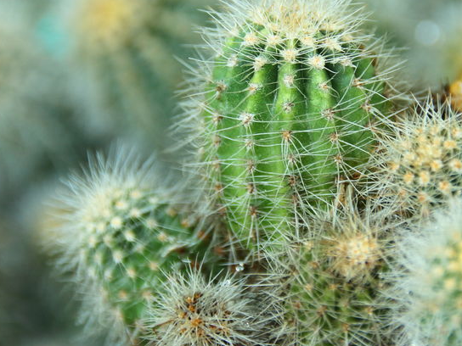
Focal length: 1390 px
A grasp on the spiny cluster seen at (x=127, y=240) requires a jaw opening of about 2.2 cm.
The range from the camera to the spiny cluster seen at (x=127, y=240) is 21.1 cm.
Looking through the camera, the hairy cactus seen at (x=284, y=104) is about 20.4 cm away.
